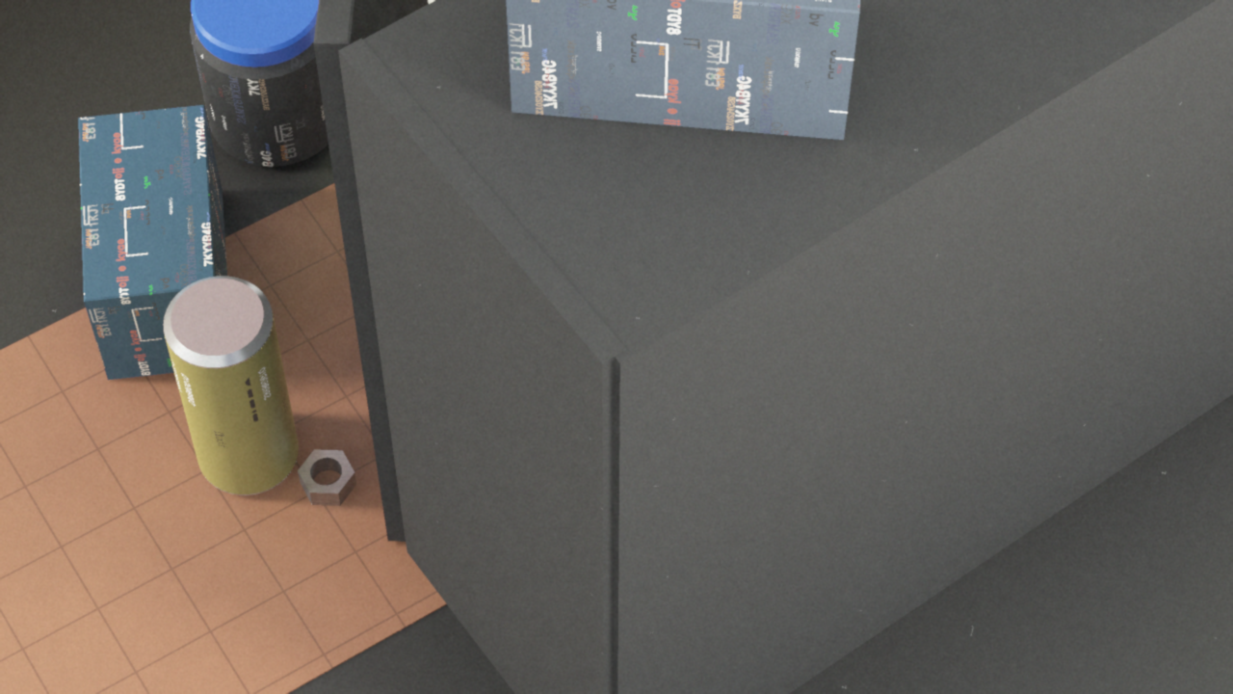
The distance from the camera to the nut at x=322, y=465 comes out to 1.38 meters.
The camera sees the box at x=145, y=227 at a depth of 1.38 meters.
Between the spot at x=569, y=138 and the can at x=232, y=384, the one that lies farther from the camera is the can at x=232, y=384.
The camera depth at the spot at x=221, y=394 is 1.29 meters.
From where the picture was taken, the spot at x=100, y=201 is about 1.38 meters away.
